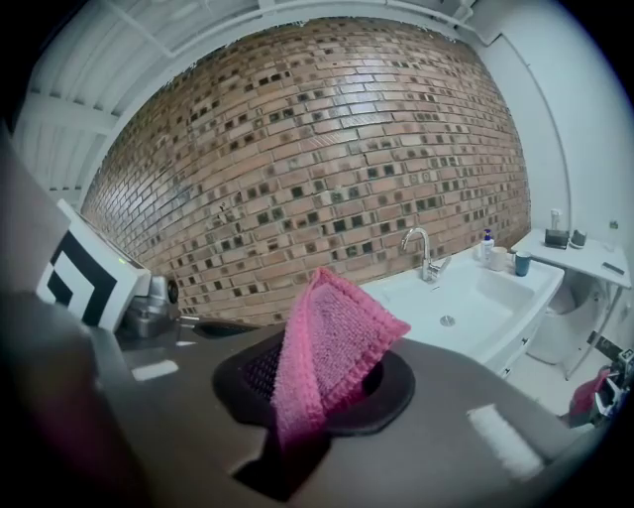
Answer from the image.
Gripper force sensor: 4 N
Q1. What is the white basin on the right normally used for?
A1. Washing hands or other things

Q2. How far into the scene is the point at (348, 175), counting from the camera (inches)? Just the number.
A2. 22.0

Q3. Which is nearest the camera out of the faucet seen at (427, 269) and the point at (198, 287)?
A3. faucet seen at (427, 269)

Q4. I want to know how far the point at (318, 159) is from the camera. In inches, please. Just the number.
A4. 21.4

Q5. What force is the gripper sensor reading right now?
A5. 4 N

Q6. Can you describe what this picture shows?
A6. A fisheye view of a room with a brick-patterned wall, a white sink with a metal tap, and a pink cloth held up in front of the camera by a dark gripper.

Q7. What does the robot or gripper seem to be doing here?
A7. It seems to be handling a pink cloth near a sink, perhaps to wipe something.

